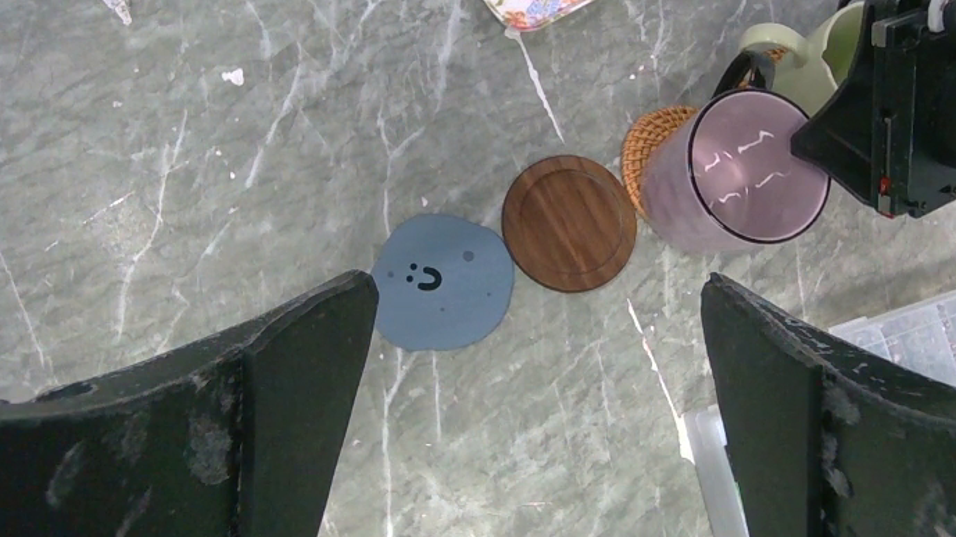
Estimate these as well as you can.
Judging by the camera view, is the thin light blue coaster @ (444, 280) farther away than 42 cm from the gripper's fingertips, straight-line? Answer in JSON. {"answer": false}
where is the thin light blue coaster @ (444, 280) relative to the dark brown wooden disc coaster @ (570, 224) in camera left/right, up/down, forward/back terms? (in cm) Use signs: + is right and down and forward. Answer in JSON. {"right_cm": -7.7, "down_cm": 3.4, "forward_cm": -2.5}
